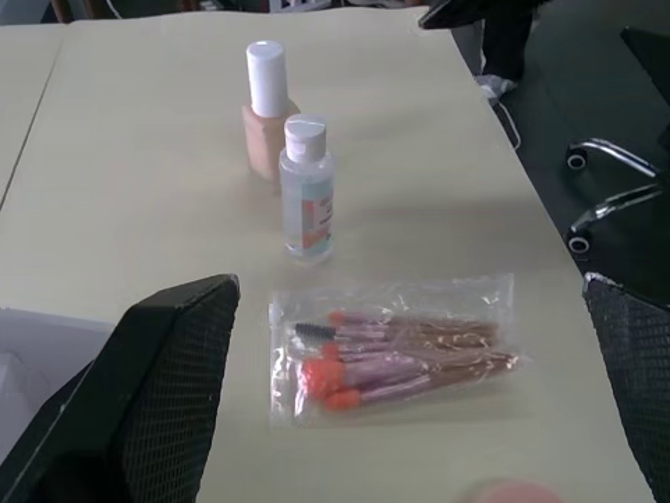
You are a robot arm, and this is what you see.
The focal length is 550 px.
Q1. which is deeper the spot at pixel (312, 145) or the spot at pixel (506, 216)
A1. spot at pixel (506, 216)

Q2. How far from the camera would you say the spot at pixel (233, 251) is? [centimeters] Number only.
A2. 37.0

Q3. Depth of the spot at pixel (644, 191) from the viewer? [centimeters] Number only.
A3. 127.3

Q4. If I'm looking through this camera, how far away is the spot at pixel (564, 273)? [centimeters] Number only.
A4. 35.3

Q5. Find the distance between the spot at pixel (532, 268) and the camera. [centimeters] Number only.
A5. 35.6

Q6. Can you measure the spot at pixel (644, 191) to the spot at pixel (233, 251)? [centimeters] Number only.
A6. 122.1

